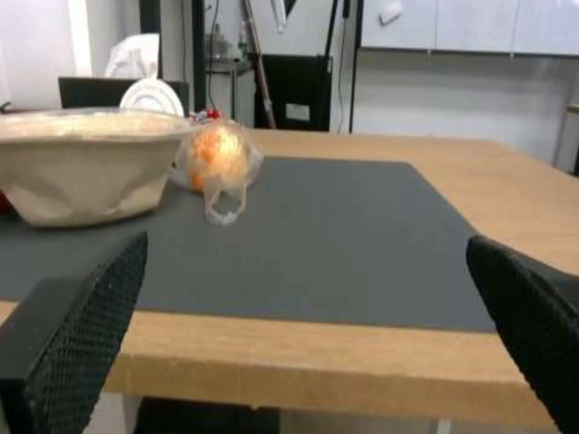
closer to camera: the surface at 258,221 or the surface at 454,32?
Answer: the surface at 258,221
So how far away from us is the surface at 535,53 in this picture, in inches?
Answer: 98.3 in
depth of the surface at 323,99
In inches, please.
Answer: 110.8 in
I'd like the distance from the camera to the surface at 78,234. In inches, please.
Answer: 12.9 in
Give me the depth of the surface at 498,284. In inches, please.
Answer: 4.2 in
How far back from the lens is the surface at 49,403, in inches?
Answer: 2.6 in
